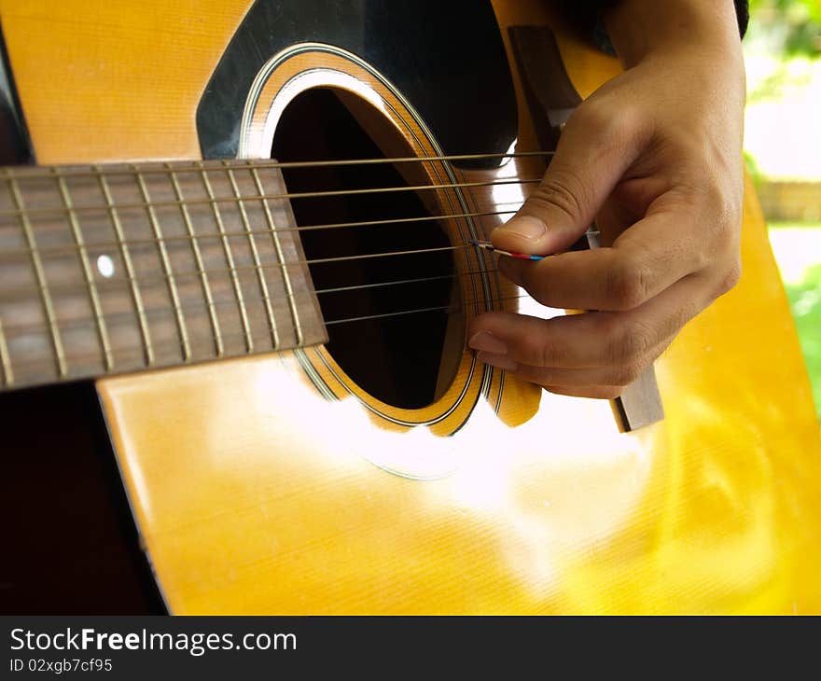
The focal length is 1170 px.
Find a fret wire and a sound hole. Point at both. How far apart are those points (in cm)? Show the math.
Fret wire: pixel (86, 272), depth ≈ 26.9 cm
Sound hole: pixel (382, 282), depth ≈ 38.3 cm
Offset across the image ≈ 6.6 cm
Depth offset = 38.3 - 26.9 = 11.4 cm
Total distance = √(offset across the image² + depth offset²) = √(6.6² + 11.4²) = 13.2 cm
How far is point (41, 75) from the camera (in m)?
0.280
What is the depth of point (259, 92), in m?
0.312
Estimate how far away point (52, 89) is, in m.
0.281
